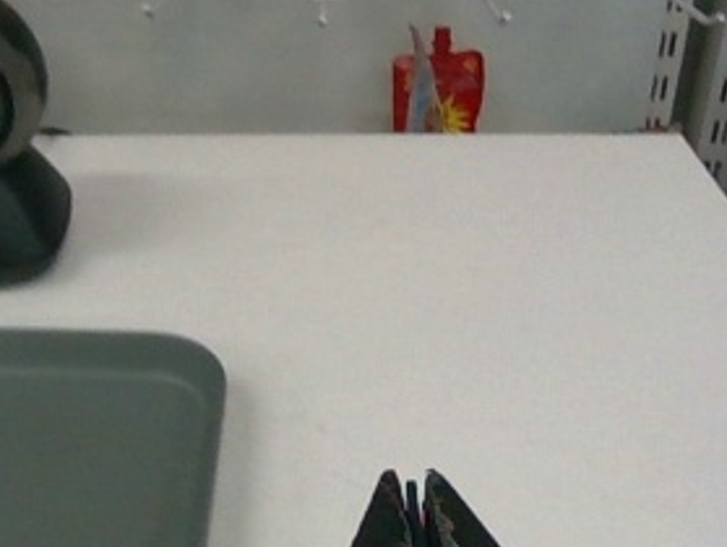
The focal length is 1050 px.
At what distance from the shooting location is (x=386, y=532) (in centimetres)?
9.0

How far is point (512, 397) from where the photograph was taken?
44.6cm

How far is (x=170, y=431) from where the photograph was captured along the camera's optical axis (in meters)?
0.411

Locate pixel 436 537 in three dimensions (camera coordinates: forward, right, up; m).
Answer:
(0.090, 0.006, -0.023)

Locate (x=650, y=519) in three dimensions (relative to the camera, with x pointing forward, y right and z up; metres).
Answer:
(0.389, 0.104, -0.090)

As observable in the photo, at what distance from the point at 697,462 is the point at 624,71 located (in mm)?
808

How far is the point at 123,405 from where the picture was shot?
424mm

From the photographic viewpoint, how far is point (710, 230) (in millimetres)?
572

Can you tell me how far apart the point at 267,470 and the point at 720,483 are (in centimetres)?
17.3

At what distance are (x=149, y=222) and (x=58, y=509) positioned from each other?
214 mm

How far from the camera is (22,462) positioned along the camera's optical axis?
39.5 cm

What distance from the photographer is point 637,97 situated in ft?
3.842

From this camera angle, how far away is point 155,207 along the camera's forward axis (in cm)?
57.1

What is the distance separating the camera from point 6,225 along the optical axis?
1.604 ft

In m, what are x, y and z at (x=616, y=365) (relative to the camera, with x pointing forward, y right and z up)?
(0.468, 0.111, -0.041)

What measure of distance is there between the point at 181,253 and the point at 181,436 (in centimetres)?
14.4
